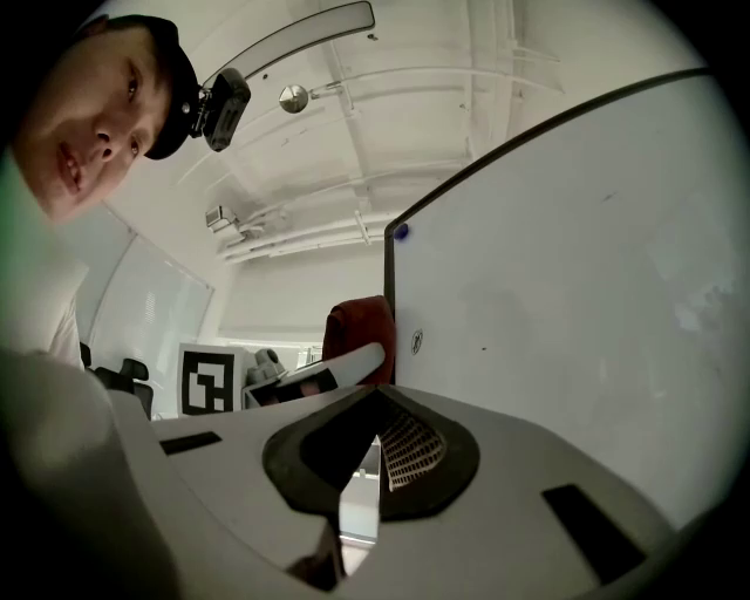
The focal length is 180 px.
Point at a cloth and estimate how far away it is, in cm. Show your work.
Position in the image: (356, 328)
Edge pixels: (324, 340), (395, 340)
Apparent size = 395 - 324 = 71 px
Real size ≈ 7.7 cm
Distance from the camera = focal length · real size / apparent size = 180 · 7.7 / 71 = 19.5 cm
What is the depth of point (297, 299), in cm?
179.9
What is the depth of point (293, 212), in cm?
218.5
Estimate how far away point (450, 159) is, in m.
1.609
